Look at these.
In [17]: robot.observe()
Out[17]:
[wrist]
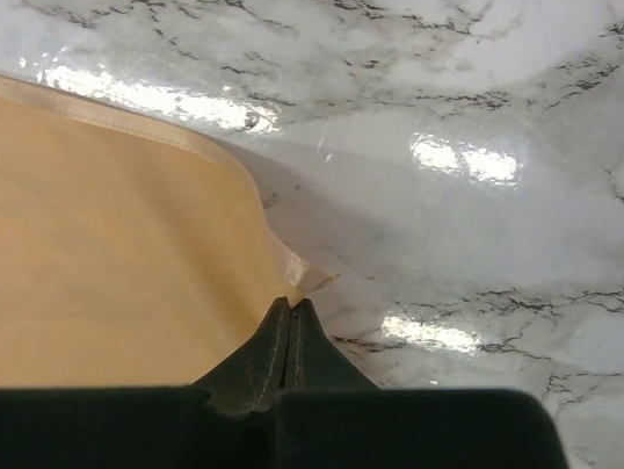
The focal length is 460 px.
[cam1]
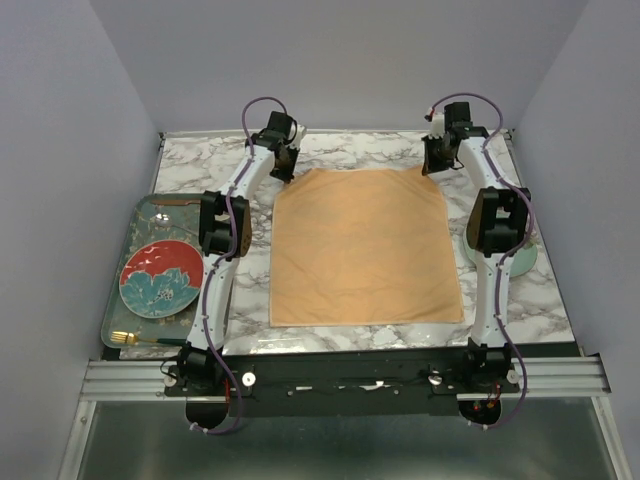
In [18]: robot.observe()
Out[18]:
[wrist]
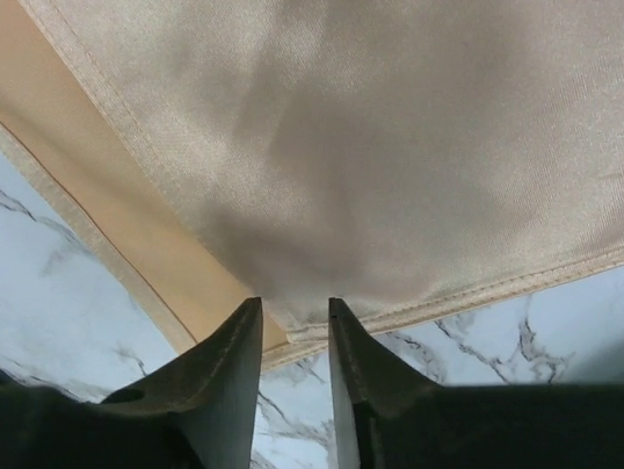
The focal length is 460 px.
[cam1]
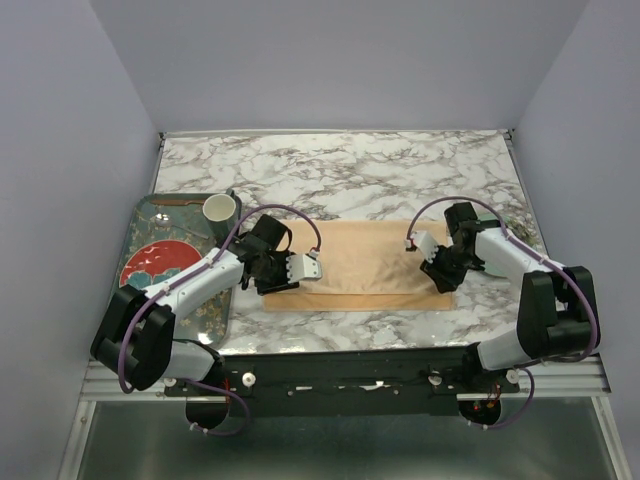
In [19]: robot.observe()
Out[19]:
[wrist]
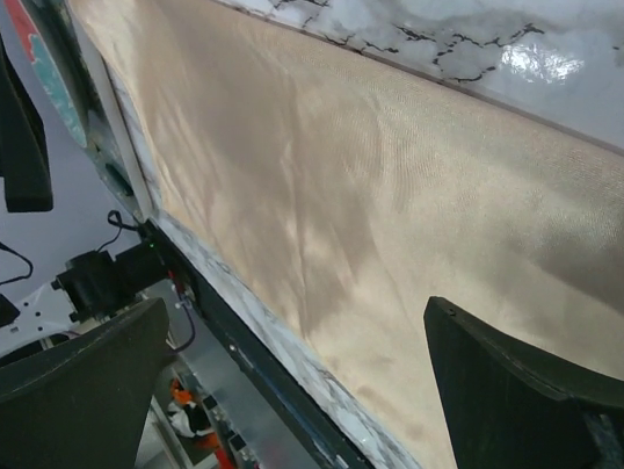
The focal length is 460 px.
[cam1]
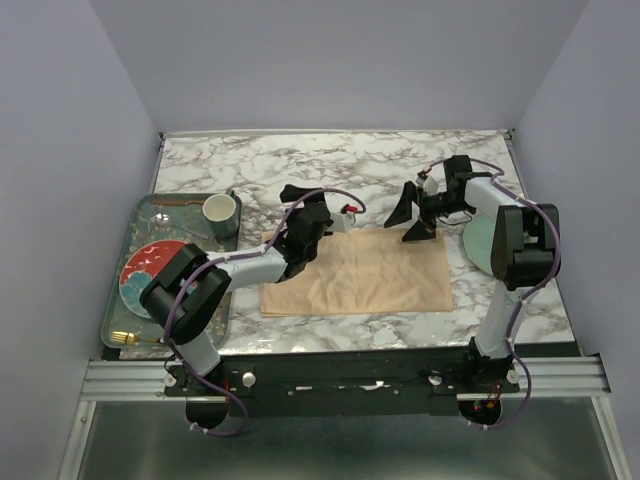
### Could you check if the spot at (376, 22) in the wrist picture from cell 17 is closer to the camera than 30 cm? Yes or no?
yes

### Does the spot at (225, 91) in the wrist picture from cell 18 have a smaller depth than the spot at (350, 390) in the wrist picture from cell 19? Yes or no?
yes

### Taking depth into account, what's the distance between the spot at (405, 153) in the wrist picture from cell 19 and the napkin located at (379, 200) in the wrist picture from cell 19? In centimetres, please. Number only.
3.1

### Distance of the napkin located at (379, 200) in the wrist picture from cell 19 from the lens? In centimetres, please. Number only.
20.6

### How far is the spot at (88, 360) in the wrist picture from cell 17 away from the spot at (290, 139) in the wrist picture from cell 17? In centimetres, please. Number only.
14.1

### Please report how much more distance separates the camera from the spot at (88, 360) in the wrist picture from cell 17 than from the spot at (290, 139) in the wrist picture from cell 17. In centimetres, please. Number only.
3.8

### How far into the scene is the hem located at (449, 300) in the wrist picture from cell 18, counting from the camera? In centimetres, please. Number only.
15.6

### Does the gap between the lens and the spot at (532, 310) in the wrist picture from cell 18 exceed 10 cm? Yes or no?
yes

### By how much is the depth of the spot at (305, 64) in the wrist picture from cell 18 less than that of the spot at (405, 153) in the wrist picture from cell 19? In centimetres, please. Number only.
6.2

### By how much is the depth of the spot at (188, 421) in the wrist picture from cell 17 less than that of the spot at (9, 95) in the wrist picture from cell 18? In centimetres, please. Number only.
9.2

